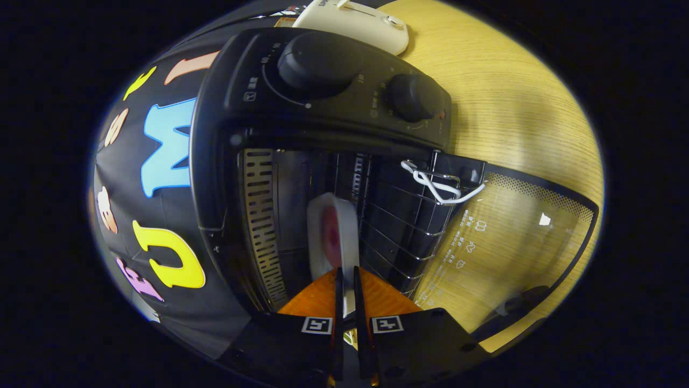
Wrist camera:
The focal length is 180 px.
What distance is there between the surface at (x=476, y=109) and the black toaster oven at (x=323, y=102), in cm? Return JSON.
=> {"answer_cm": 15.4}
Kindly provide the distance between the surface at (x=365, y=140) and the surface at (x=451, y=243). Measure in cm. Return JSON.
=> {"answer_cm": 14.7}
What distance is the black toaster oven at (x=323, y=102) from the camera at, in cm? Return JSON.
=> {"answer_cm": 6.7}
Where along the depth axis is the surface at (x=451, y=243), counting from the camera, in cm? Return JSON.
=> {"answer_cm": 15.7}
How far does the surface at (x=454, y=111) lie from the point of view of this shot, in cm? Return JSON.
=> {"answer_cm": 13.8}
